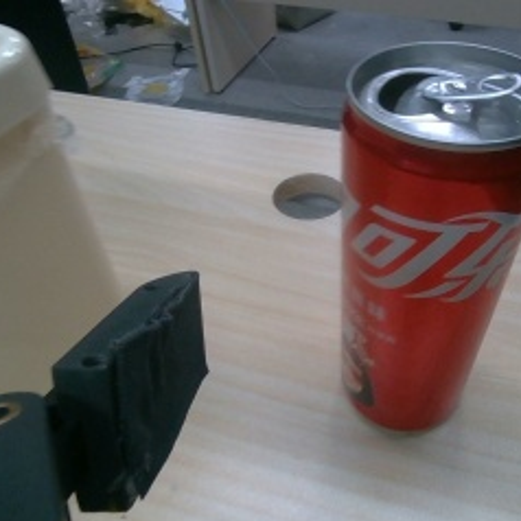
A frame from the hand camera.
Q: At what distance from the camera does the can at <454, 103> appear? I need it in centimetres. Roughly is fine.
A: Close to 12 centimetres.
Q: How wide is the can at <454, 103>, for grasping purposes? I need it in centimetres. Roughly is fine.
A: I'd say 5 centimetres.
